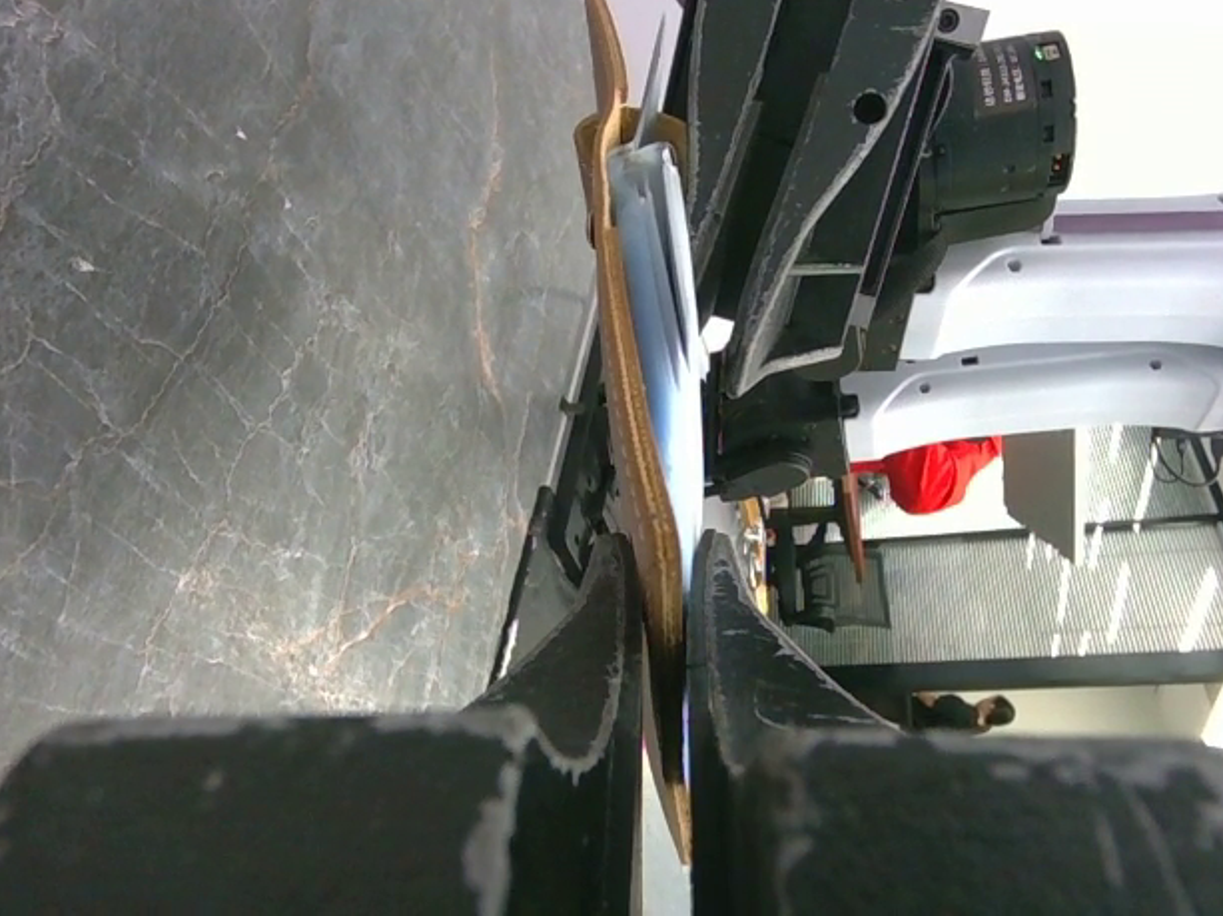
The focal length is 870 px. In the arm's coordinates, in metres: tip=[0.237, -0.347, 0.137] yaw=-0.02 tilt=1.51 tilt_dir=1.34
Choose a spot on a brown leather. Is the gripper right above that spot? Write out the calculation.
Brown leather: pixel (645, 507)
Where the gripper would land: (86, 612)
Gap right in the image: about -0.032 m (as if seen from straight overhead; perspective puts the point's pixel right of the landing spot)
Gap up in the image: about -0.007 m (as if seen from straight overhead; perspective puts the point's pixel above the landing spot)
Image right, in the arm's axes = (cos(yaw), sin(yaw)) = (cos(-0.02), sin(-0.02)) = (1.000, -0.020)
Image up, in the arm's axes = (-sin(yaw), cos(yaw)) = (0.020, 1.000)
Move = gap right * image right + gap up * image up = -0.032 * (1.000, -0.020) + (-0.007) * (0.020, 1.000) = (-0.032, -0.006) m
Goal = tip + move = (0.237, -0.347) + (-0.032, -0.006) = (0.205, -0.353) m
Length of the move = sqrt((-0.032)^2 + (-0.006)^2) = 0.033 m
Lined up (within 0.02 m)? 0.033 >= 0.02, so no
